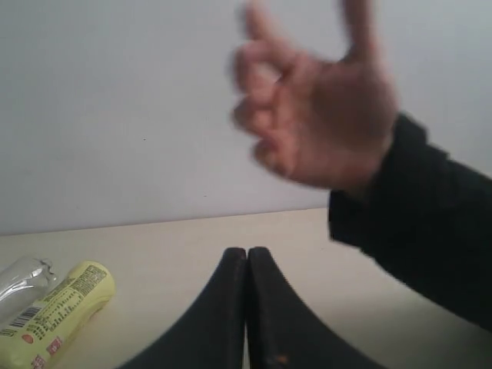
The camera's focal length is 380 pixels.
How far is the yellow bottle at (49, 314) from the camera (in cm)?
41.8
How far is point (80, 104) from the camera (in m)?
0.65
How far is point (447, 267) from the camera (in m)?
0.26
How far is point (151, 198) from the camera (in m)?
0.72
